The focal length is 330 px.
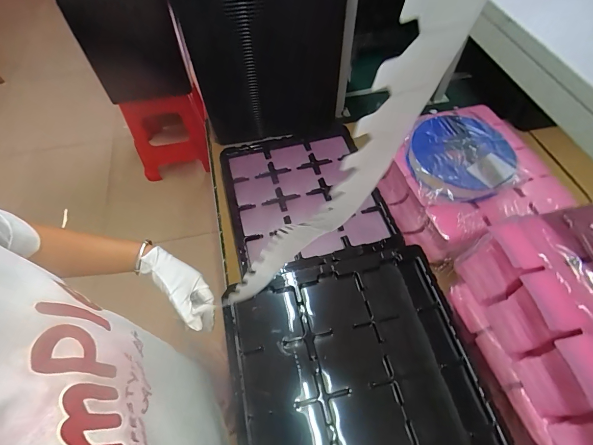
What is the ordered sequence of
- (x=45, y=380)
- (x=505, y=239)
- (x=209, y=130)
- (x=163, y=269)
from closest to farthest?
(x=45, y=380), (x=505, y=239), (x=163, y=269), (x=209, y=130)

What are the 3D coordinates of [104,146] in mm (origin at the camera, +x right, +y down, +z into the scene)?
(-1040, -413, 1763)

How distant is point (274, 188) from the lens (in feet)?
2.488

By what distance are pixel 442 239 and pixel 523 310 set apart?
179 mm

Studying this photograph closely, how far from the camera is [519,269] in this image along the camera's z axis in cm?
43.0

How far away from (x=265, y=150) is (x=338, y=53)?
285 mm

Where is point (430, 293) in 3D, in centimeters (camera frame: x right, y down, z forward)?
(21.1, 11.2, 51.1)

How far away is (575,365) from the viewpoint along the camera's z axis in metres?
0.370

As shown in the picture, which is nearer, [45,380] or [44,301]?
[45,380]

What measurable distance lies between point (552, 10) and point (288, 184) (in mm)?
622

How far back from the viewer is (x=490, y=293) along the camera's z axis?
1.656 feet

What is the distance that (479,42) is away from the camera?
41.0cm

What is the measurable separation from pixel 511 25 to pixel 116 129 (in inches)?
75.65

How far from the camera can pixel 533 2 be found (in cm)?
62.2

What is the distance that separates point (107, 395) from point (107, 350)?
36 mm

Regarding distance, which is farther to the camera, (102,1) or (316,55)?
(102,1)

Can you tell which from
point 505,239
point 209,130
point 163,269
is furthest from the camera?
point 209,130

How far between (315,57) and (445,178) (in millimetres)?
447

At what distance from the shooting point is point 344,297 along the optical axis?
55.3 cm

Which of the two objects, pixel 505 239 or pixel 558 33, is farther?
pixel 558 33

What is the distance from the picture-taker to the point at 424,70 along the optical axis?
9.7 cm

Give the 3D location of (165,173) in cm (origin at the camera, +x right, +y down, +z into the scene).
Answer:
(-67.9, -25.5, 168.8)

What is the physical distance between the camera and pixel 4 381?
0.627 feet
